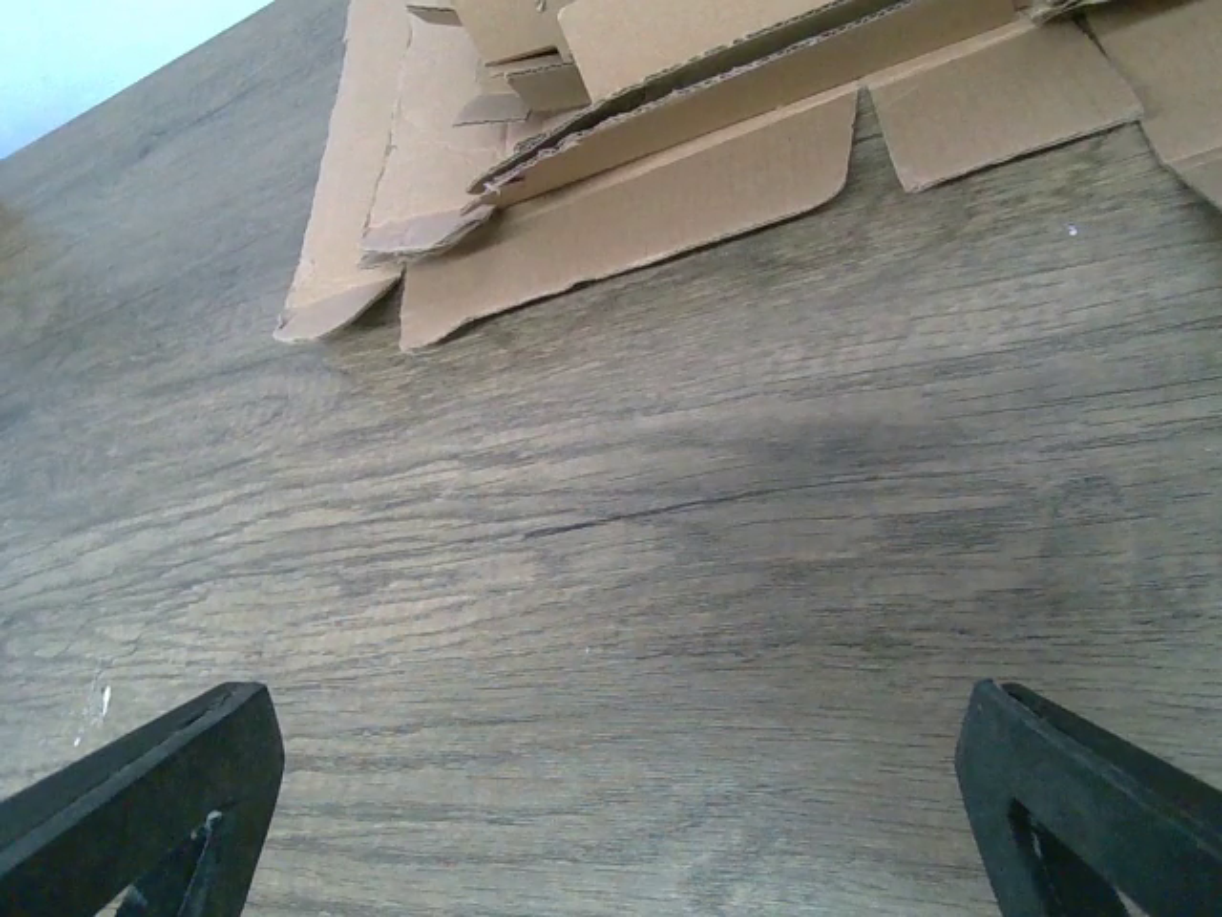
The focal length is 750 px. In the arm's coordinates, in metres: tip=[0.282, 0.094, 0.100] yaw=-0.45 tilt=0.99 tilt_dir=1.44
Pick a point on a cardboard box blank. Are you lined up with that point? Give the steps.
Cardboard box blank: pixel (766, 170)
Going straight down, the gripper lands at: (792, 776)
Gap right in the image ≈ 0.014 m, ignoring height (the point only appears left of the landing spot because of the viewpoint)
Gap up in the image ≈ 0.168 m
Image right, in the arm's axes = (cos(yaw), sin(yaw)) = (cos(-0.45), sin(-0.45)) = (0.900, -0.435)
Image up, in the arm's axes = (-sin(yaw), cos(yaw)) = (0.435, 0.900)
Move = gap right × image right + gap up × image up = 0.014 × (0.900, -0.435) + 0.168 × (0.435, 0.900) = (0.086, 0.145) m
Goal = tip + move = (0.282, 0.094) + (0.086, 0.145) = (0.368, 0.239) m
Length of the move = √(0.086² + 0.145²) = 0.169 m
Lined up (within 0.02 m)? 0.169 ≥ 0.02, so no
